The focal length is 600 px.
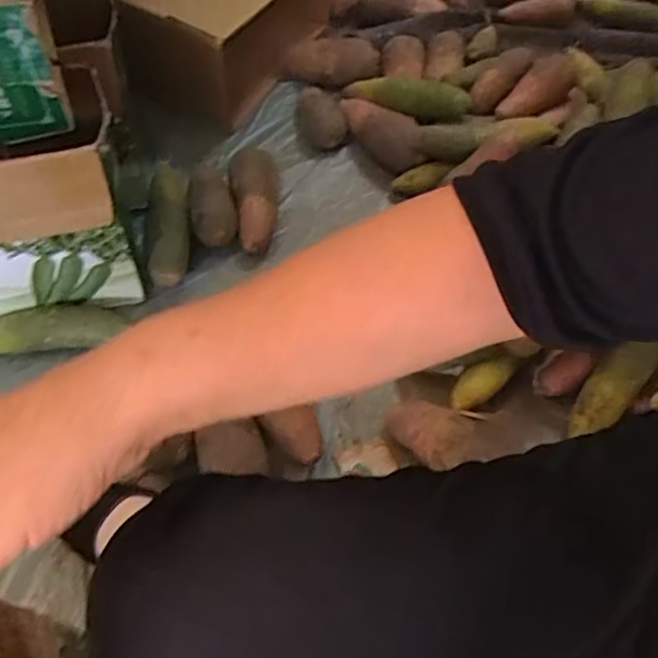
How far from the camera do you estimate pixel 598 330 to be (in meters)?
0.257

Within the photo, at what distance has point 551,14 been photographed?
3.879 feet

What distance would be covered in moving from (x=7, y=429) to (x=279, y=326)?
0.336 ft

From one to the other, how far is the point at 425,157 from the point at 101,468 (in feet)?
2.652

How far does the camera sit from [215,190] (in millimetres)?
875

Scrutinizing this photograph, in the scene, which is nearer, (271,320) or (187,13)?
(271,320)

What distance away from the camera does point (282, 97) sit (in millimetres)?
1048

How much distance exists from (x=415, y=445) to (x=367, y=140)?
1.722 ft

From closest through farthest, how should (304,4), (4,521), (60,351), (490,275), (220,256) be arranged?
1. (4,521)
2. (490,275)
3. (60,351)
4. (220,256)
5. (304,4)

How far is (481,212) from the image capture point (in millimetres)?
249

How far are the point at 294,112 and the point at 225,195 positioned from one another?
254mm

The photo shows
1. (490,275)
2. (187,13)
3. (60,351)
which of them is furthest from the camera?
(187,13)

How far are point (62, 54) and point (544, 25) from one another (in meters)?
0.933

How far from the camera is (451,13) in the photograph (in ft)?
3.758

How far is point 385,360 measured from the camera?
0.874 ft

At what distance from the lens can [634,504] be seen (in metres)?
0.344

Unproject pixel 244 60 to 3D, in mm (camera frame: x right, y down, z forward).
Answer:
(-172, -550, 1233)

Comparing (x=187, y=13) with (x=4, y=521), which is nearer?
(x=4, y=521)

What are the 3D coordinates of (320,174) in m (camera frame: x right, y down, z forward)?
(-0.014, -0.251, 0.977)

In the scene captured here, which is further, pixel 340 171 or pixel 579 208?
pixel 340 171

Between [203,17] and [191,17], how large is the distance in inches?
0.85

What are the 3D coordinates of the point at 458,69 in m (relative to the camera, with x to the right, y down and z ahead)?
(0.220, -0.441, 1.022)

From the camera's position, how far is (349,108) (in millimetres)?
985
